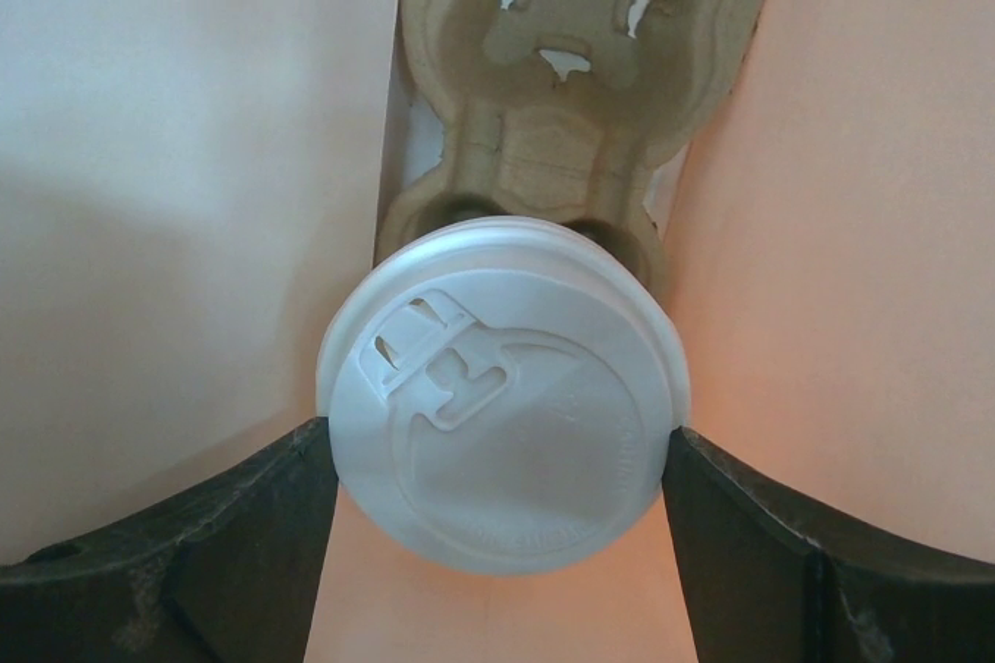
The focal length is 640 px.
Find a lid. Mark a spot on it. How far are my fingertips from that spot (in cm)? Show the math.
Where the fingertips would meet: at (500, 437), depth ≈ 14.9 cm
Lid: at (505, 377), depth ≈ 13.3 cm
Ahead = object depth - fingertip depth = 13.3 - 14.9 = -1.6 cm
Right of the fingertips ≈ 0.1 cm
Down from the fingertips ≈ -1.4 cm
Straight-line distance = √(ahead² + right² + down²) = √((-1.6)² + 0.1² + (-1.4)²) = 2.1 cm
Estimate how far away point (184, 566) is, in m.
0.076
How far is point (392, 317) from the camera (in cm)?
13.0
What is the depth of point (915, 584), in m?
0.056
